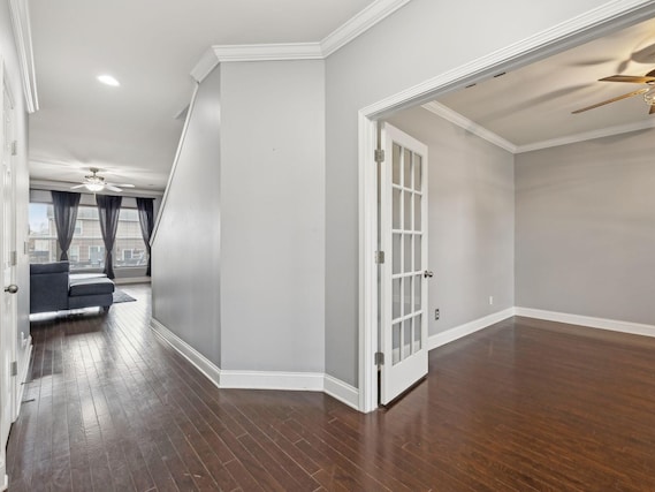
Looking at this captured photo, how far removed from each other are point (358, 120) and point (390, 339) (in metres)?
1.65

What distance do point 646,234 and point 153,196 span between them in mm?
11538

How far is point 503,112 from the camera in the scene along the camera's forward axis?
12.4 ft

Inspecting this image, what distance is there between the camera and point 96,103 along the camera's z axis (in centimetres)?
371

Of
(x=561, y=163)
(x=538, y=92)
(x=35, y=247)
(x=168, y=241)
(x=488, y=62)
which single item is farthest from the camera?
(x=35, y=247)

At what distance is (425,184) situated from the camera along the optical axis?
289 cm

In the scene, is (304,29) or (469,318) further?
(469,318)

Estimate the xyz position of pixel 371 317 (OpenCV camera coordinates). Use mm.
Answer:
(320, 520, 2249)

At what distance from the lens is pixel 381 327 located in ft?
7.58

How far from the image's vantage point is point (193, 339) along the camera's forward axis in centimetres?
323

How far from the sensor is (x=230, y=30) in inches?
94.1

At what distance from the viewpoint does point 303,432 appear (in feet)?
6.59

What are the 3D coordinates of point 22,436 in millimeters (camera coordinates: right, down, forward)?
(-1953, 1217, 1985)

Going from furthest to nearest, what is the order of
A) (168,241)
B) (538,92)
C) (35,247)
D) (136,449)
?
(35,247), (168,241), (538,92), (136,449)

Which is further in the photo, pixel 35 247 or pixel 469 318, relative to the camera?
pixel 35 247

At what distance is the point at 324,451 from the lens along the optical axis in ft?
6.01

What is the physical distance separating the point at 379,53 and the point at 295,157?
0.97 m

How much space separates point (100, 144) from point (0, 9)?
4.26m

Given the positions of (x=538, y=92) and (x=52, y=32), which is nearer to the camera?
(x=52, y=32)

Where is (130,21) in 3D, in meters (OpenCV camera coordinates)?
(-1.46, -1.67, 2.30)

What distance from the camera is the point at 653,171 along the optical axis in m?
4.02

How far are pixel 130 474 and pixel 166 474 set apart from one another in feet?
0.62

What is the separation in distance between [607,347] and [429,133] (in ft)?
10.7
